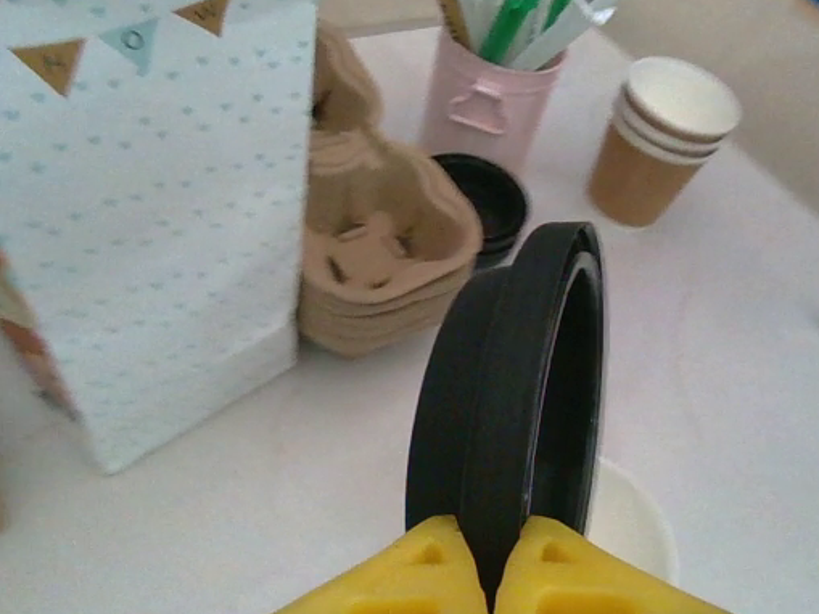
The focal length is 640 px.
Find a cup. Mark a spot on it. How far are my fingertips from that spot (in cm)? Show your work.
Where the fingertips would meet: at (494, 560), depth ~ 9.4 cm
Cup: at (485, 108), depth ~ 44.5 cm
Forward = object depth - fingertip depth = 44.5 - 9.4 = 35.1 cm
Right of the fingertips ~ -0.1 cm
Down from the fingertips ~ -18.8 cm
Total distance = sqrt(forward**2 + right**2 + down**2) = sqrt(35.1**2 + (-0.1)**2 + (-18.8)**2) = 39.8 cm
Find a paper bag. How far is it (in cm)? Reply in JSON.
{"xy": [140, 68], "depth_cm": 18.4}
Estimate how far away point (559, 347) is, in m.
0.159
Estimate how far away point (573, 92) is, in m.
0.647
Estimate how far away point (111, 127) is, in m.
0.191
